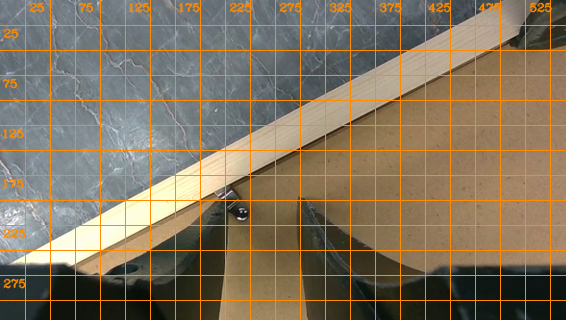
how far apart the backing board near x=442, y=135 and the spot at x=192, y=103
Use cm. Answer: My estimate is 12.1 cm.
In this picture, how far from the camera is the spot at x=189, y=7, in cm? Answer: I'd say 16.5 cm.
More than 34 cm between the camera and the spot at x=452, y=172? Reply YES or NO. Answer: NO.
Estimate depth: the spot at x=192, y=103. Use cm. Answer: 16.6 cm.
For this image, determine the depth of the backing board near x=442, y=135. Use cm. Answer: 16.1 cm, roughly.
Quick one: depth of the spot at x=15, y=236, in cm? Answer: Around 16.8 cm.
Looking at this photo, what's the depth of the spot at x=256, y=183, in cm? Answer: The camera is 16.3 cm from the spot at x=256, y=183.
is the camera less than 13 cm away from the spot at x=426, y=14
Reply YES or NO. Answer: NO.
